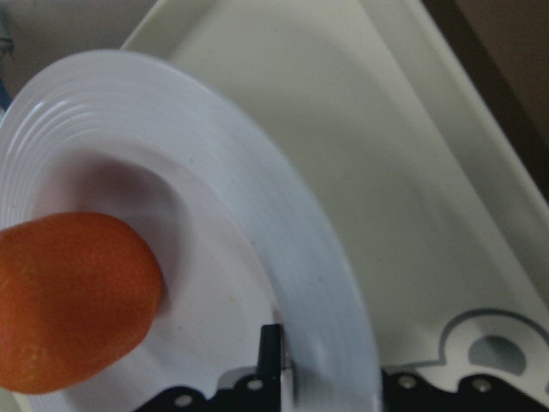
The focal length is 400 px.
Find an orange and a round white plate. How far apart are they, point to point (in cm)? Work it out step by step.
Orange: at (81, 276), depth ≈ 15.6 cm
Round white plate: at (111, 132), depth ≈ 15.0 cm
Difference in the image plane ≈ 5.7 cm
Depth difference = 15.6 − 15.0 = 0.6 cm
Total distance = √(difference in the image plane² + depth difference²) = √(5.7² + 0.6²) = 5.7 cm
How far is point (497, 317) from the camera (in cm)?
12.9
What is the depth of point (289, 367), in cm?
12.7
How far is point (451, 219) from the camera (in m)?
0.13
